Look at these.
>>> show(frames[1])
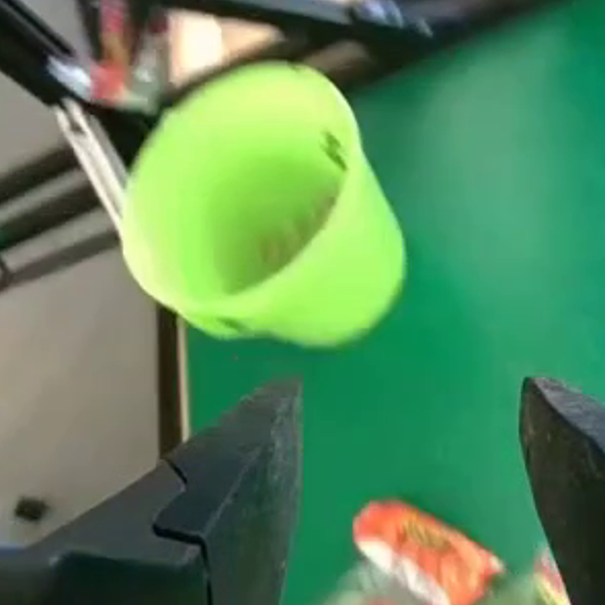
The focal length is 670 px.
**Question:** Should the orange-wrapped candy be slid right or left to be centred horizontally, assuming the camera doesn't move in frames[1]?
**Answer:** Left.

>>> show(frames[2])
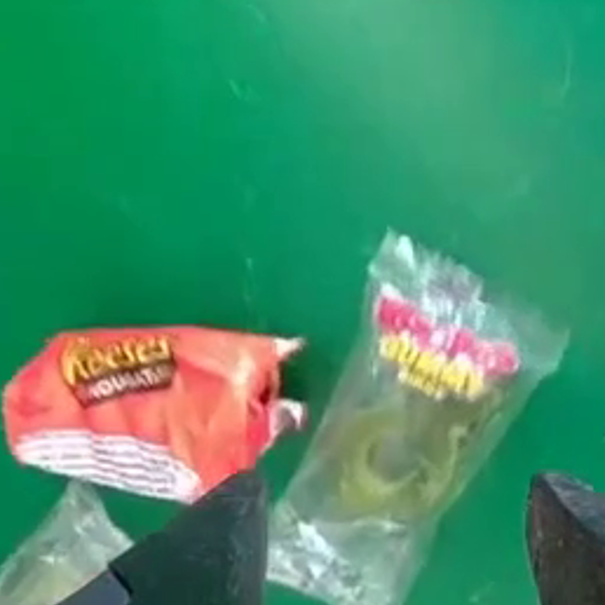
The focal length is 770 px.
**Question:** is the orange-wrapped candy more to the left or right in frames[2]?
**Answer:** Left.

